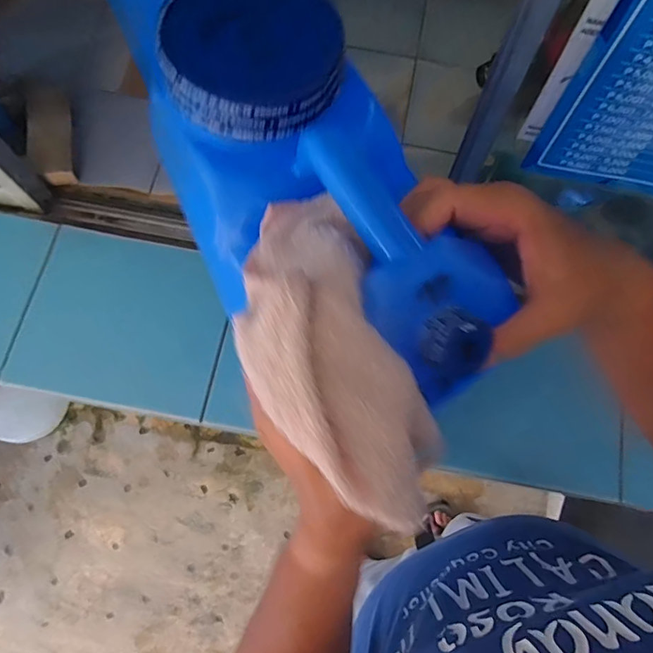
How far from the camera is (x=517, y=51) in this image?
0.368 meters

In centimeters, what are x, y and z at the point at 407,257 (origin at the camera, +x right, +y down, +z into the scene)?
(4.5, -3.6, 25.4)

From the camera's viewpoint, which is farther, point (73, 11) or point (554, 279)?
point (73, 11)

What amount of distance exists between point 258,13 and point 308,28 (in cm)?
3.4

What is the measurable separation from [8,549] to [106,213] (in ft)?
4.110

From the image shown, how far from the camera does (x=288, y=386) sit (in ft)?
0.783

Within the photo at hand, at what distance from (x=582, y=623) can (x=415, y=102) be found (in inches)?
32.67

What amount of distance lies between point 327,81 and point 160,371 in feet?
1.997

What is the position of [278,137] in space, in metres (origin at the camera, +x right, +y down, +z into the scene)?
(-0.031, -0.123, 0.318)

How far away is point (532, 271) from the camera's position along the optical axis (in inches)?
11.28

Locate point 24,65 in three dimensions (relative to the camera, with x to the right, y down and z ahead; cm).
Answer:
(-52.1, -44.4, 85.2)

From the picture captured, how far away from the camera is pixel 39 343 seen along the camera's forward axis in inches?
27.57

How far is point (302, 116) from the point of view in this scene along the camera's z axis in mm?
313

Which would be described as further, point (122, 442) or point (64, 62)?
point (122, 442)

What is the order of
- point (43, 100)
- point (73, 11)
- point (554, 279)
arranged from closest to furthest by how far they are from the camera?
point (554, 279), point (43, 100), point (73, 11)

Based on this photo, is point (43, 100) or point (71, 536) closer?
point (43, 100)

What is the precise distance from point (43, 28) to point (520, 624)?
3.768ft

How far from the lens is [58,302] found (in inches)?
28.47

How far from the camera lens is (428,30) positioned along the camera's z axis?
920 millimetres

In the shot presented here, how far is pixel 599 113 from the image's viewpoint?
1.353 feet

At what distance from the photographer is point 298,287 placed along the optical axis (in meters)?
0.246

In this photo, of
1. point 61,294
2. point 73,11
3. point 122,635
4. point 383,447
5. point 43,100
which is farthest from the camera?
point 122,635

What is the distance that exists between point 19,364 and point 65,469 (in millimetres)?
1006
